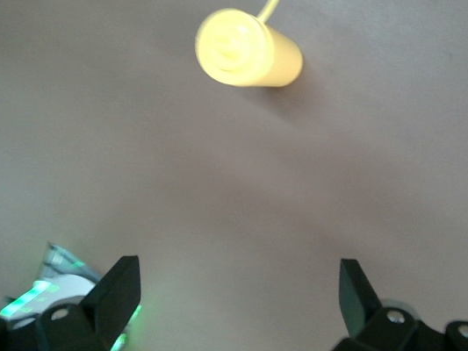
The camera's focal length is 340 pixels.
Distance from the claw tips to the yellow squeeze bottle near (x=246, y=50) is estimated at 173mm.
